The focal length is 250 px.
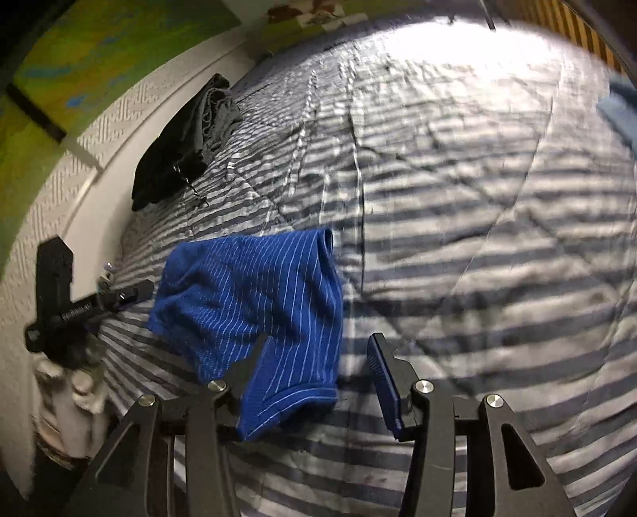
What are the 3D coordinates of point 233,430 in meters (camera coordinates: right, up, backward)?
(-0.027, -0.048, -0.061)

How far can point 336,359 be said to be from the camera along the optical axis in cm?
12.8

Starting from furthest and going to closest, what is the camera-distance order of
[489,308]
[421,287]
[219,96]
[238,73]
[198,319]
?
1. [238,73]
2. [219,96]
3. [198,319]
4. [421,287]
5. [489,308]

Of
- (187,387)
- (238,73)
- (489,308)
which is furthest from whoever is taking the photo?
(238,73)

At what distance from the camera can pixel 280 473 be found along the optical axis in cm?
11.6

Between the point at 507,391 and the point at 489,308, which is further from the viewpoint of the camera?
the point at 489,308

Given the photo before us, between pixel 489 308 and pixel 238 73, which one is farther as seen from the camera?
pixel 238 73

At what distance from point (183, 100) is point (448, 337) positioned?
1211 millimetres

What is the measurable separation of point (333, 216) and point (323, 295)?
0.242 ft

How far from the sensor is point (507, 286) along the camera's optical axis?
0.10m

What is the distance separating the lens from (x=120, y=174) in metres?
0.57

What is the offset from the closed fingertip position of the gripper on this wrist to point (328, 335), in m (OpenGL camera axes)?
(0.004, 0.004, -0.002)

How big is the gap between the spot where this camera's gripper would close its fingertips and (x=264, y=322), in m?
0.04

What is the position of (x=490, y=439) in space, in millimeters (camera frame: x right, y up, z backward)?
(48, -47, -45)

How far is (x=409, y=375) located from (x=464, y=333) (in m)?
0.05

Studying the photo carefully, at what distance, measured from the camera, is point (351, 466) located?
0.10m

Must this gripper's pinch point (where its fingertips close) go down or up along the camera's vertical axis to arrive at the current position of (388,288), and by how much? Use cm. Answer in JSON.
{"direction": "up", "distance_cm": 2.9}

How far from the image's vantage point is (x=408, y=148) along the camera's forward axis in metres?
0.17

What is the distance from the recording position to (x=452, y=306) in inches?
4.55

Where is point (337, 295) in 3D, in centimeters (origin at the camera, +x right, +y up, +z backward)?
(1.0, -1.2, -14.0)

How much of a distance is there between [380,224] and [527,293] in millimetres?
104

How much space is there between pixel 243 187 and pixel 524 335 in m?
0.31

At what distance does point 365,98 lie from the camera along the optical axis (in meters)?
0.24

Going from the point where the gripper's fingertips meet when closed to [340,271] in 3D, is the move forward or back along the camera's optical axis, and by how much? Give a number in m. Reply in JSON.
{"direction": "forward", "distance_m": 0.030}

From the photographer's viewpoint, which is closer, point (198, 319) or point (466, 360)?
point (466, 360)

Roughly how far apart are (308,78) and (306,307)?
48.7 cm

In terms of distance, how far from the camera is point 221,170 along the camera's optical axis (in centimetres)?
35.0
